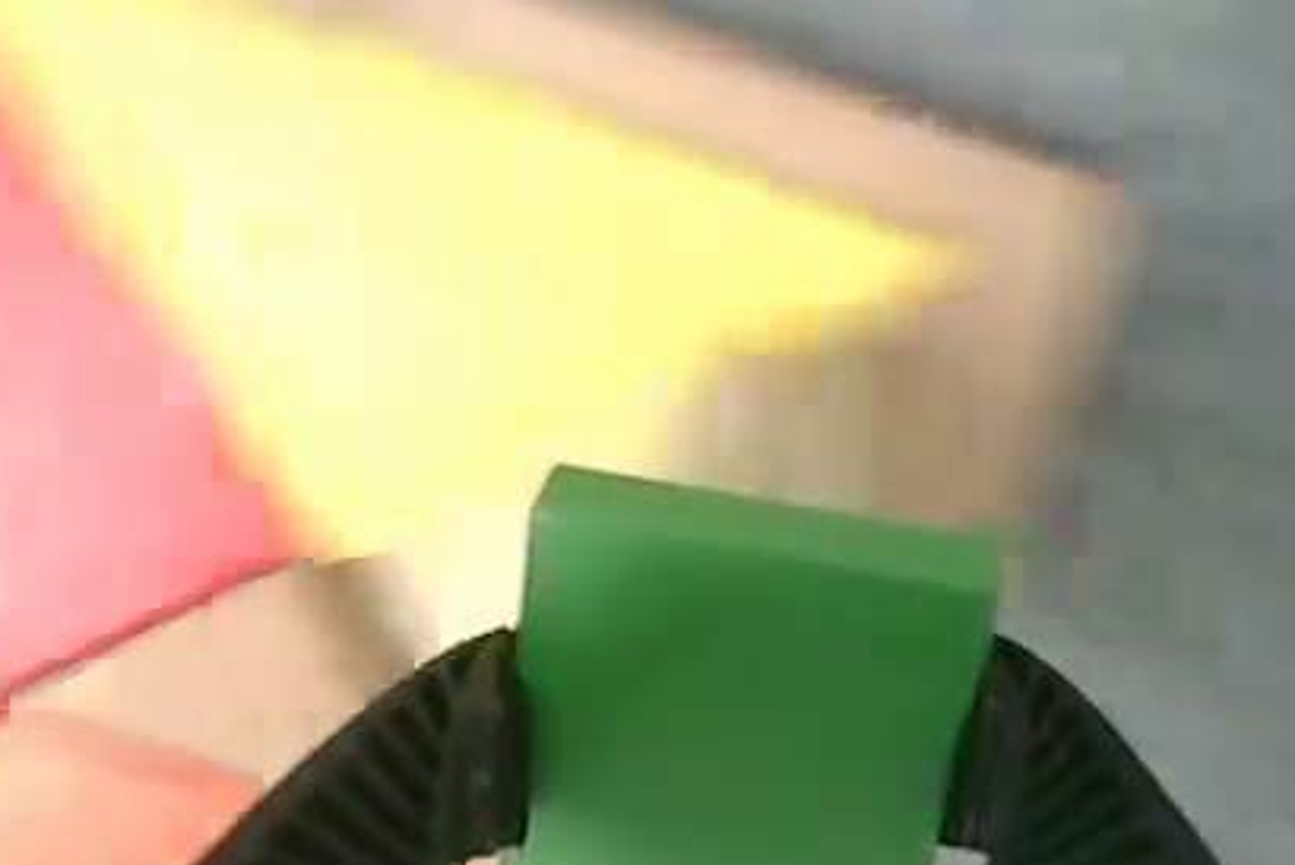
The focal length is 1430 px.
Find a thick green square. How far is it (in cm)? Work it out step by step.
Position in the image: (751, 647)
Edge pixels: (517, 671), (957, 746)
Apparent size = √((957 − 517)² + (746 − 671)²) = 446 px
Actual size ≈ 3.6 cm
Depth = focal length × actual size / apparent size = 1430 × 3.6 / 446 = 11.5 cm
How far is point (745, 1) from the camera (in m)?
0.140
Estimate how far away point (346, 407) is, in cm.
14.1
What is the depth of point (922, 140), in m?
0.135
